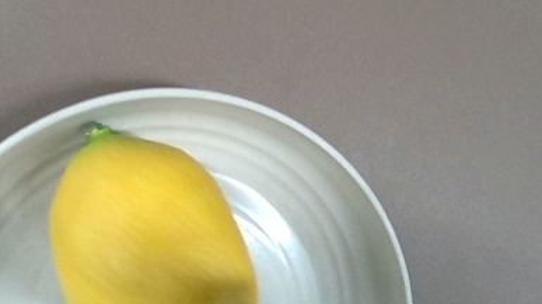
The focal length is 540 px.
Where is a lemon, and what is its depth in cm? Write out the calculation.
Location: (151, 258)
Edge pixels: (63, 291), (235, 223)
Span in the image = √((235 - 63)² + (291 - 223)²) = 185 px
True span ≈ 5.4 cm
Distance = focal length × true span / span in the image = 540 × 5.4 / 185 = 15.8 cm
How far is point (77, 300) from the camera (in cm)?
15.5
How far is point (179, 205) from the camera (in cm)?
15.5
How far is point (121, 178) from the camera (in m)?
0.157
